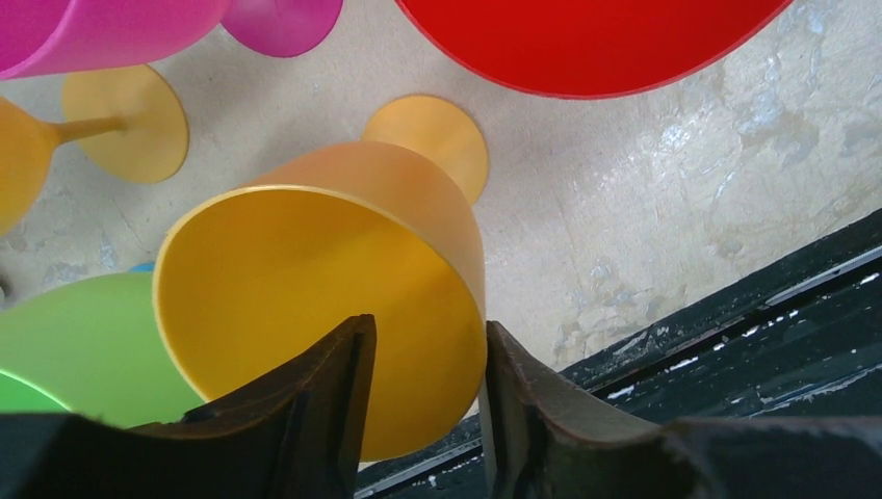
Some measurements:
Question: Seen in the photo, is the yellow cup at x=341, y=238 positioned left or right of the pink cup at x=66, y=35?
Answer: Right

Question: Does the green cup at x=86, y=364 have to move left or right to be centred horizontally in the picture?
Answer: Right

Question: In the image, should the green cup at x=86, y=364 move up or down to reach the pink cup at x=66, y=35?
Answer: Up

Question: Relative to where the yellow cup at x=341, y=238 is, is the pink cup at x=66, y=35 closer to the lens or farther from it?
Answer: Closer

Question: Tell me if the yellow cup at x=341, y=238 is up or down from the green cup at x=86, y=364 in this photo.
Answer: Up

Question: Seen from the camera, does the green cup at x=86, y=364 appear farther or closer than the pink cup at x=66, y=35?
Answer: Farther

